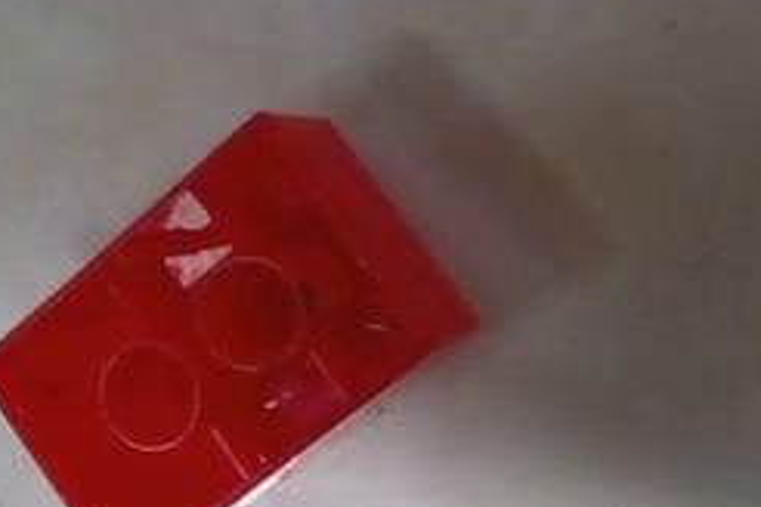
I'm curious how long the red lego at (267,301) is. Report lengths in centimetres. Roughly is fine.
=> About 5 centimeters
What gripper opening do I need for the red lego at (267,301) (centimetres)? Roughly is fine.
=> About 3 centimeters
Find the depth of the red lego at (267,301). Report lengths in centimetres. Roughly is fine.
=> About 13 centimeters
